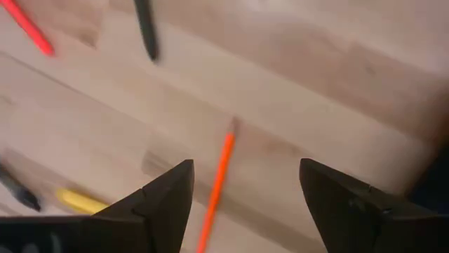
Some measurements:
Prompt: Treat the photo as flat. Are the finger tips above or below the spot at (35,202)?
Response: above

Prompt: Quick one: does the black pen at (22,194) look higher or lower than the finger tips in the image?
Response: lower

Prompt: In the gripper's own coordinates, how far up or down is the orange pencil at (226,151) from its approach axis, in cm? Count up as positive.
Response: -3.0

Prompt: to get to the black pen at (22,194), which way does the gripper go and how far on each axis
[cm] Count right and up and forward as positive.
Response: -22.9, -9.7, 10.7

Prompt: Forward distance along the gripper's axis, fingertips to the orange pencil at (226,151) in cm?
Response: 7.7

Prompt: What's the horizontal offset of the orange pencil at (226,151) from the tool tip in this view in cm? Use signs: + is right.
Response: -0.9

